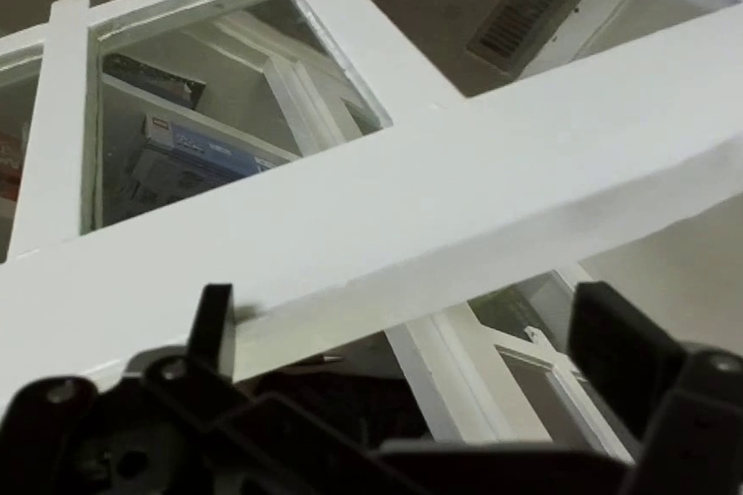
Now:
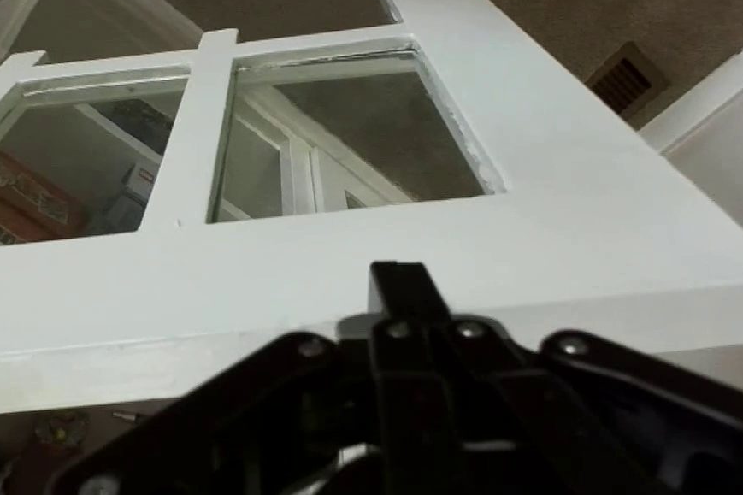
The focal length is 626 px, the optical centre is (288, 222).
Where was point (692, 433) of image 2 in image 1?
on the gripper
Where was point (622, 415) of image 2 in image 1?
on the gripper
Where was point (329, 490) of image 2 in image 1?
on the gripper
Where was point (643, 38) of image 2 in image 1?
out of view
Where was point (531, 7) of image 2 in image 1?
out of view
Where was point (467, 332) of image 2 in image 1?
on the gripper
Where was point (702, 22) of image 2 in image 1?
out of view
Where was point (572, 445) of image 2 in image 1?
on the gripper
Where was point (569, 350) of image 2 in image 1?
on the gripper
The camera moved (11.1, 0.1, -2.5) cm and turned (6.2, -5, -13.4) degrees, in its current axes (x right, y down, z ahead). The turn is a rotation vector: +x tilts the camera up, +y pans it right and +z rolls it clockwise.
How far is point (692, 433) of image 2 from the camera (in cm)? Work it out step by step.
Same point in image 1: it moves with the camera, so can't triangulate
Depth by eye ~ 10.2 cm
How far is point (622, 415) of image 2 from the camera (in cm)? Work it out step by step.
Same point in image 1: it moves with the camera, so can't triangulate
Depth by eye ~ 11.2 cm
